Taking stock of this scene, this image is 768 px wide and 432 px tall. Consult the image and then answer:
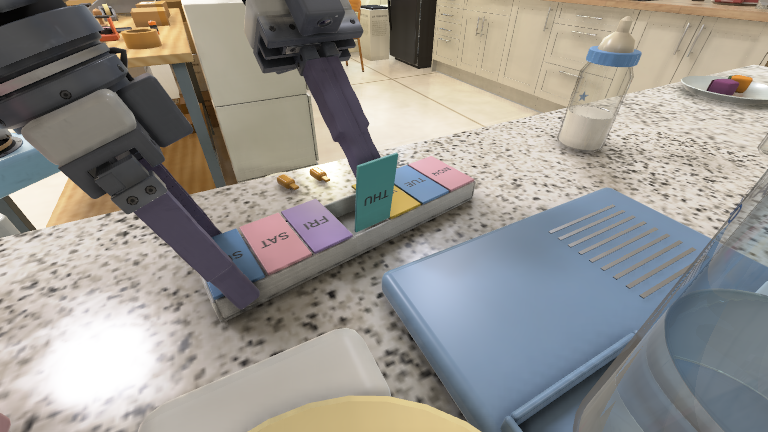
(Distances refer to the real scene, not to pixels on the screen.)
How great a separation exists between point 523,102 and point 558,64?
0.51m

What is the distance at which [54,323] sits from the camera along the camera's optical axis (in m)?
0.24

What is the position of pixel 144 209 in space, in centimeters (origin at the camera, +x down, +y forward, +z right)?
(-0.3, 17.2, -12.5)

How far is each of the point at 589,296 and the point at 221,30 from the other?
133.6cm

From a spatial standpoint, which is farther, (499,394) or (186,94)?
(186,94)

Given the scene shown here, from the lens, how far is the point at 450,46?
12.506ft

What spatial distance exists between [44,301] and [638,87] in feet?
9.84

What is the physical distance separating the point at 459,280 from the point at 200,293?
0.678 ft

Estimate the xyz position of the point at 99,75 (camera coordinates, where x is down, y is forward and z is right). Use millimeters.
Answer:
(-69, 161, -139)

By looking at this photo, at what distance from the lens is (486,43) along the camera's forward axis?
10.936 ft

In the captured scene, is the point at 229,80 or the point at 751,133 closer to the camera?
the point at 751,133

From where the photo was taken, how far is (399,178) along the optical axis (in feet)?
1.18

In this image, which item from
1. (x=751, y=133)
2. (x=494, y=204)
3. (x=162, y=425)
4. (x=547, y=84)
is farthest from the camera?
(x=547, y=84)

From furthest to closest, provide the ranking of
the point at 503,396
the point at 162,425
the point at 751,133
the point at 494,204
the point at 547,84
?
the point at 547,84, the point at 751,133, the point at 494,204, the point at 503,396, the point at 162,425

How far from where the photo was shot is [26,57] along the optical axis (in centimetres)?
13.9

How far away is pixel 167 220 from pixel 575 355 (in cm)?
24.9

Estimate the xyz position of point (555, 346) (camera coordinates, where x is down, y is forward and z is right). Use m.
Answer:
(0.081, 0.205, 0.106)

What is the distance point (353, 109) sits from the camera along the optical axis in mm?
259

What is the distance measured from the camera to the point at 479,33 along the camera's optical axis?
132.51 inches

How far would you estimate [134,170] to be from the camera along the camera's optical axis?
16.5 centimetres

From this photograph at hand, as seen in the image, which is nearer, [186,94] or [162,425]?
[162,425]

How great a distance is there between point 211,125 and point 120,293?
2.72 metres

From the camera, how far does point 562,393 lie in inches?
7.10
